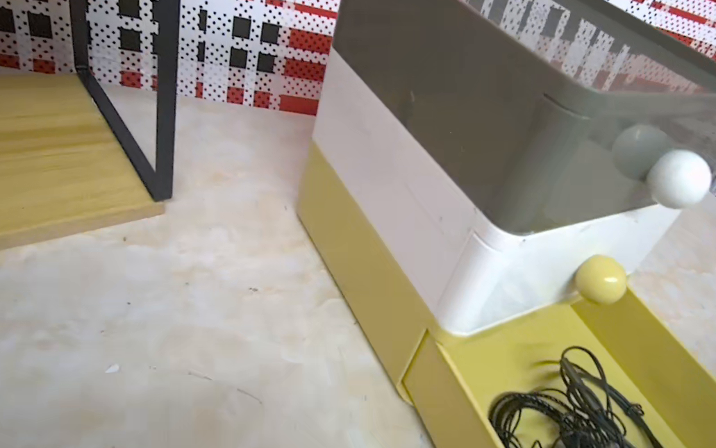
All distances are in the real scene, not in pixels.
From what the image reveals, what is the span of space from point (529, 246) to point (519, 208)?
0.028 m

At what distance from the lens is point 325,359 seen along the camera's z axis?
31.8cm

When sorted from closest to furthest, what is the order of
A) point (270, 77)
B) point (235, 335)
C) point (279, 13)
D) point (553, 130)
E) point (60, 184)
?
point (553, 130), point (235, 335), point (60, 184), point (279, 13), point (270, 77)

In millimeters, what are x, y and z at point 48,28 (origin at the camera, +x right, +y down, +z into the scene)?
(-304, -181, 474)

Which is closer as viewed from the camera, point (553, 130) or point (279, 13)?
point (553, 130)

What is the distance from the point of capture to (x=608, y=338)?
1.249 feet

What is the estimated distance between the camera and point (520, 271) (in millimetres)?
240

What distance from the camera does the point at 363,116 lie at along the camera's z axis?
30.0 centimetres

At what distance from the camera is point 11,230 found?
1.031ft

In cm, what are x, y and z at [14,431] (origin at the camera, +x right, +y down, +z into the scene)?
(-17.1, 9.7, 24.2)

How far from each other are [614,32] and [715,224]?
450mm

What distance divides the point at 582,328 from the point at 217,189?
1.095 feet

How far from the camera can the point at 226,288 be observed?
0.339 metres

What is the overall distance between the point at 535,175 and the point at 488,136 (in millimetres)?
27

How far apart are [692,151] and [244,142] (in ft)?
1.238

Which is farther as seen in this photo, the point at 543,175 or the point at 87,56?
the point at 87,56

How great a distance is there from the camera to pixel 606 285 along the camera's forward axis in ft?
0.884

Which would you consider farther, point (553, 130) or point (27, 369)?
point (27, 369)

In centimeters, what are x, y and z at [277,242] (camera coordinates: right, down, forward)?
(-6.5, 1.4, 38.7)

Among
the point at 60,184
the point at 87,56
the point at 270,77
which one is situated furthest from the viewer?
the point at 270,77

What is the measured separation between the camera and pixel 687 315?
462mm

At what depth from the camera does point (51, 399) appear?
0.257m

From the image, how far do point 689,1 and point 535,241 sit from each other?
577mm
